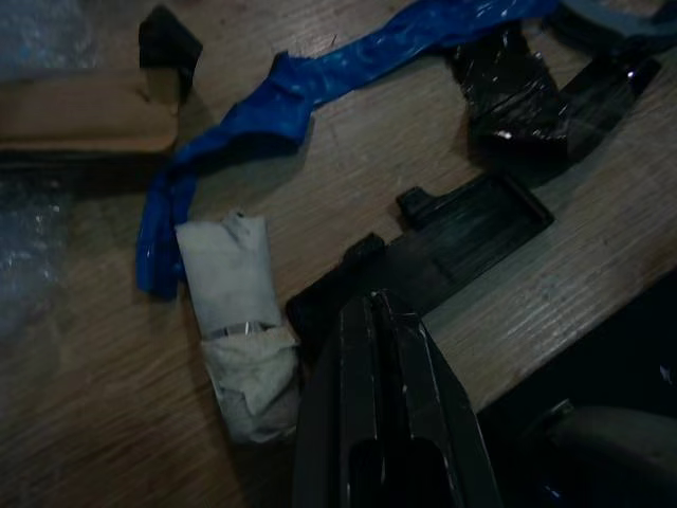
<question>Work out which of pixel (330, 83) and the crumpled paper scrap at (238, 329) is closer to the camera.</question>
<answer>the crumpled paper scrap at (238, 329)</answer>
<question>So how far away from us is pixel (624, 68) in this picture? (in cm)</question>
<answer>That's 15.6 cm.</answer>
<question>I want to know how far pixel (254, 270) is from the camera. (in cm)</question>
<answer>Depth: 12.1 cm.</answer>
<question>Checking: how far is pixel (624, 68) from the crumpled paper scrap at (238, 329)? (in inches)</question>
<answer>6.4 in</answer>
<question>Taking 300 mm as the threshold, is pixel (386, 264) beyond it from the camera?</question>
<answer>No.</answer>
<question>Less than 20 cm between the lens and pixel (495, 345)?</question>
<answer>Yes.</answer>
